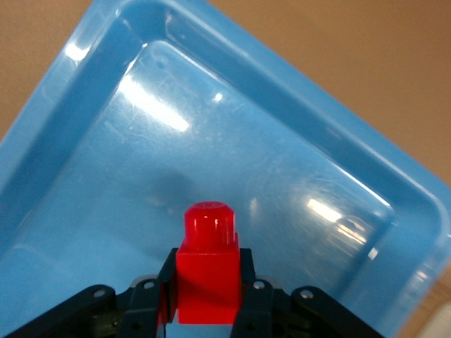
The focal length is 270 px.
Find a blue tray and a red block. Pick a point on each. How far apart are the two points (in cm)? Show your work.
Blue tray: pixel (162, 110), depth: about 17.9 cm
Red block: pixel (208, 276), depth: about 12.8 cm
Difference across the image: about 9.6 cm
Depth difference = 17.9 - 12.8 = 5.1 cm
Straight-line distance = sqrt(difference across the image^2 + depth difference^2) = sqrt(9.6^2 + 5.1^2) = 10.9 cm
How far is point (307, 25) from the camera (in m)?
0.183
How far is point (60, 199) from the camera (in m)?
0.179
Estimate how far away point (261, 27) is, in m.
0.180
